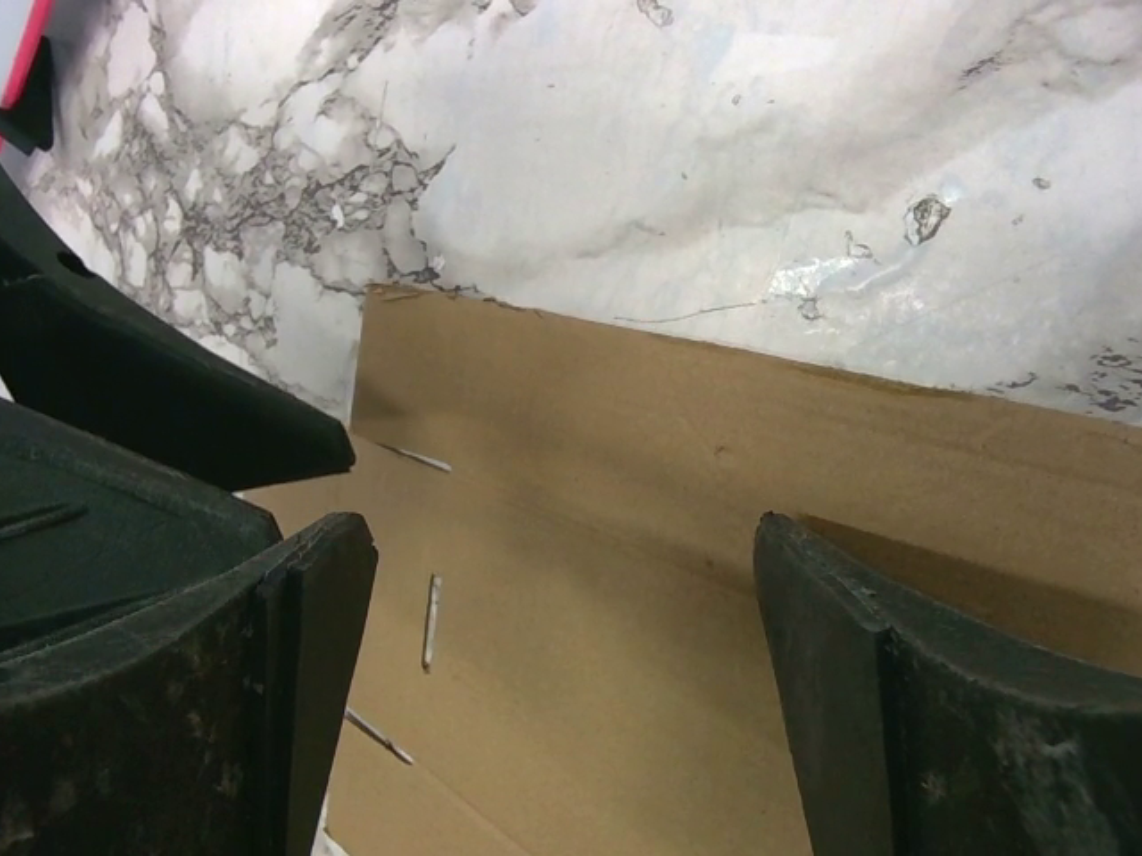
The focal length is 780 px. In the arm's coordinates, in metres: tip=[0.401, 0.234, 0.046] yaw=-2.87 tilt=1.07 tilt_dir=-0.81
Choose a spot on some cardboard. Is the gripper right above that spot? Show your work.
Cardboard: pixel (1132, 543)
Going straight down, the gripper lands at: (653, 518)
Error right in the picture ≈ 0.088 m
Error up in the picture ≈ 0.000 m
Picture right, in the arm's axes = (cos(yaw), sin(yaw)) = (cos(-2.87), sin(-2.87)) = (-0.963, -0.268)
Picture up, in the arm's axes = (-sin(yaw), cos(yaw)) = (0.268, -0.963)
Move = error right · picture right + error up · picture up = 0.088 · (-0.963, -0.268) + 0.000 · (0.268, -0.963) = (-0.085, -0.024) m
Goal = tip + move = (0.401, 0.234) + (-0.085, -0.024) = (0.316, 0.210) m
Length of the move = √((-0.085)² + (-0.024)²) = 0.088 m
Lined up (within 0.02 m)? 0.088 ≥ 0.02, so no
